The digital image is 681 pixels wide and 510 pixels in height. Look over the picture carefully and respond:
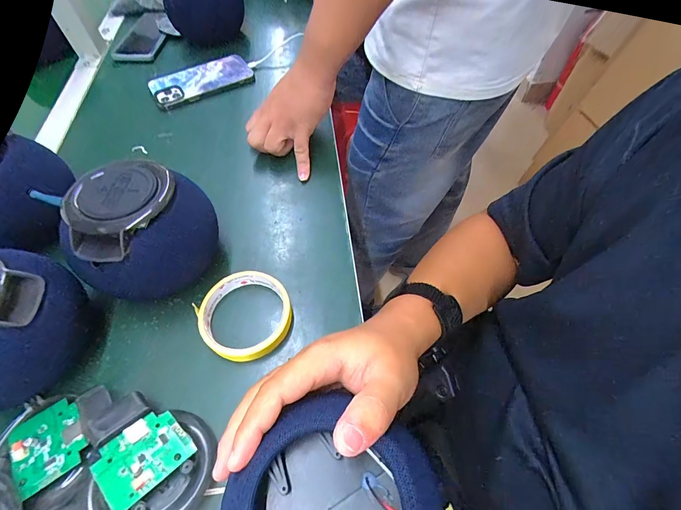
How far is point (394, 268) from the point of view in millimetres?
1283

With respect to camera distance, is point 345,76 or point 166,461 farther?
point 345,76

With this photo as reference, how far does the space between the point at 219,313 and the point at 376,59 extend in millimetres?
455

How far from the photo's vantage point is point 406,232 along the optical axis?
84.2cm

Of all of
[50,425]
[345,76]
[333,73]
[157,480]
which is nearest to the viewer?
[157,480]

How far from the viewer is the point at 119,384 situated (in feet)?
1.01

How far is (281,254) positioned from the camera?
39.5cm

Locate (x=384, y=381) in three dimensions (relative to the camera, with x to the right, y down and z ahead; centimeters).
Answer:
(2.9, 8.3, 22.2)

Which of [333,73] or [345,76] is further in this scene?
[345,76]

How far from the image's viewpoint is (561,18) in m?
0.53

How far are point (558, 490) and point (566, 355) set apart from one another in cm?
10.0

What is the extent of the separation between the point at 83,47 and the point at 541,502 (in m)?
0.86

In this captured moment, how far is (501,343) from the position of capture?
339 millimetres

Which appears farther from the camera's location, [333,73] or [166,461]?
[333,73]

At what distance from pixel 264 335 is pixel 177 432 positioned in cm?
10.6

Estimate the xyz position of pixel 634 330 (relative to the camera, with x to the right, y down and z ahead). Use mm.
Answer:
(185, 48, 214)

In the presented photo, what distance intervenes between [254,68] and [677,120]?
1.859 feet

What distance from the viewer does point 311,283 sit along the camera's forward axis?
0.37 meters

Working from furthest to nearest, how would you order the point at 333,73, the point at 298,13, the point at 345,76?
the point at 345,76
the point at 298,13
the point at 333,73

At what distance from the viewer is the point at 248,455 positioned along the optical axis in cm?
20.0

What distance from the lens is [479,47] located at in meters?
0.45

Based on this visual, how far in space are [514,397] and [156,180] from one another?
0.38 m

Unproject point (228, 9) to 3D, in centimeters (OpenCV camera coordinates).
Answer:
(-19.6, -43.2, 59.7)
